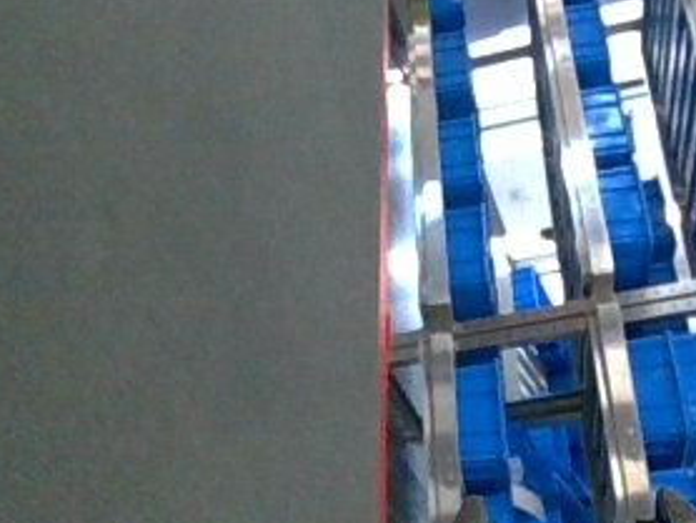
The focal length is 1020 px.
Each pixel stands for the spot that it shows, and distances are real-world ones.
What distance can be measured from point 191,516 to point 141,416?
53 mm

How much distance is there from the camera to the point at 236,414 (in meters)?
0.49

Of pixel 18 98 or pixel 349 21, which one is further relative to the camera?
pixel 349 21

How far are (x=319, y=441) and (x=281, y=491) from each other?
7.1 cm

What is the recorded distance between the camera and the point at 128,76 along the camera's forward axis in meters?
0.45

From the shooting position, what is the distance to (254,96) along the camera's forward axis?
60.7 cm

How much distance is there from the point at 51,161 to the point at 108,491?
0.12 m

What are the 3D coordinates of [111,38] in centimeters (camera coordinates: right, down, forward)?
(-10.0, -9.5, 44.4)

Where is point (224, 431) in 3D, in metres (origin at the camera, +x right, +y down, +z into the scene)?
(-0.056, 0.079, 0.471)

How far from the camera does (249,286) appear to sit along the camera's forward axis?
540mm

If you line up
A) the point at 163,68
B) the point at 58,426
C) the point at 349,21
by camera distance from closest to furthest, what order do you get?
the point at 58,426, the point at 163,68, the point at 349,21

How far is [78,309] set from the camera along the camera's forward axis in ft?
1.24

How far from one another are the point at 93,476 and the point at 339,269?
35.4 cm

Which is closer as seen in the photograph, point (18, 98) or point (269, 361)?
point (18, 98)

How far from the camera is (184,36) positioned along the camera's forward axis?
0.52 metres

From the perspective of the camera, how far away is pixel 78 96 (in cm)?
40.8

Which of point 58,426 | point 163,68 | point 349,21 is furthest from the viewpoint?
point 349,21

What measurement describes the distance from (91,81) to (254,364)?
171 millimetres

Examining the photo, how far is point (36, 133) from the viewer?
373 mm

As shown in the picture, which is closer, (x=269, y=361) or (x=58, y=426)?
(x=58, y=426)

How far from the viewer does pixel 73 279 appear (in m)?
0.38

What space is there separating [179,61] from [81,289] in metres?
0.17

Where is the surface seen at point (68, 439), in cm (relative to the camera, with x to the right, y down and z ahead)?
(-9.5, 6.1, 35.3)
